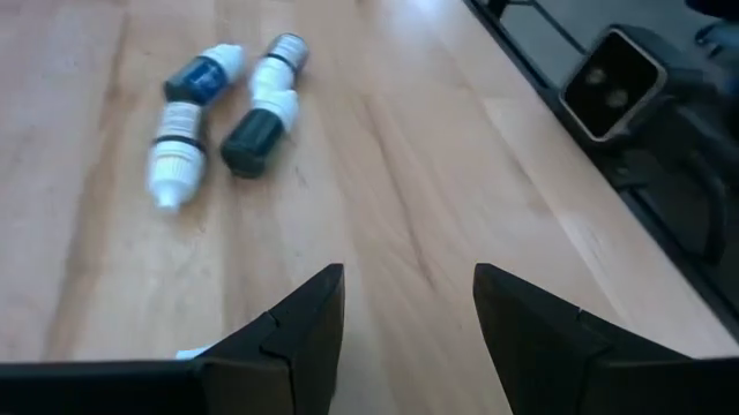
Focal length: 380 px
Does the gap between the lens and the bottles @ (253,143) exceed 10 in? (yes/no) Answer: no
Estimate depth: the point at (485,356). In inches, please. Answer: about 5 in
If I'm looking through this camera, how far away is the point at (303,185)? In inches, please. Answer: about 6 in
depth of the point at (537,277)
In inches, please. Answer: about 5 in
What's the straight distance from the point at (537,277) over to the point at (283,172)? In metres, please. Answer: about 0.10 m
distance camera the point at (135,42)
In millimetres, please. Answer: about 172 mm
